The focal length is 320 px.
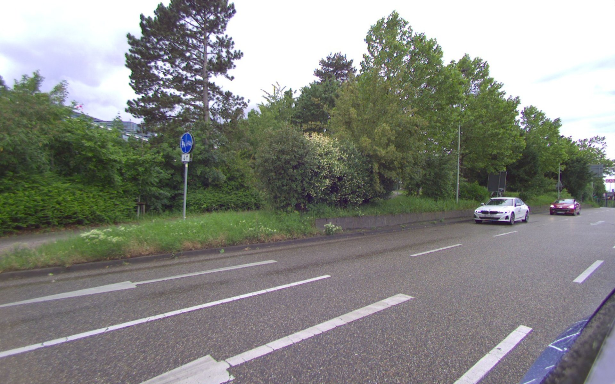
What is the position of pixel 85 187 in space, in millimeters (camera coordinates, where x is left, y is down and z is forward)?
(8120, -28, 11867)

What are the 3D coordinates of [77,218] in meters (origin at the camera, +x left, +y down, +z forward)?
(8.17, 1.05, 11.49)

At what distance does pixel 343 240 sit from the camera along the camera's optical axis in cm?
1054

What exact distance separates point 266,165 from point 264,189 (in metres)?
1.14

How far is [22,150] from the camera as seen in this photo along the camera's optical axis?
9.71 meters

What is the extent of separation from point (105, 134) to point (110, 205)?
3.40 m

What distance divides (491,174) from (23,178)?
2901cm

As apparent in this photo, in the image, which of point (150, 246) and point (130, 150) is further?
point (130, 150)

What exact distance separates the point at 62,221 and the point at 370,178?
11.6 metres

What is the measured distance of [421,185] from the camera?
1995cm

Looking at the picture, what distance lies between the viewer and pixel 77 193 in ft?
37.7

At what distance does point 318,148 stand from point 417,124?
16.7 ft

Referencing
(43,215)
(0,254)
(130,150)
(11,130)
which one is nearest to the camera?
(0,254)

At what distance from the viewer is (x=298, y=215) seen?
36.0 ft

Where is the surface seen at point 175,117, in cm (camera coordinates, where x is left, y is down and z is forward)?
(878, -470, 2185)

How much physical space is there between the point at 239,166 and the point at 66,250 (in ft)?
42.9

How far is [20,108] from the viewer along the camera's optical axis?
11274 millimetres

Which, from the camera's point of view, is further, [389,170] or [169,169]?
[169,169]

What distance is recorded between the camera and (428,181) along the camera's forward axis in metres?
19.0

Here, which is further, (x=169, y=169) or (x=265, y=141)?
(x=169, y=169)

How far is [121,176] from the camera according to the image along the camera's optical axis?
542 inches

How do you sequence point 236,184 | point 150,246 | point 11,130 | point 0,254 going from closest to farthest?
point 0,254
point 150,246
point 11,130
point 236,184

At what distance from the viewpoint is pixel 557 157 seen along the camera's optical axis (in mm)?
34155
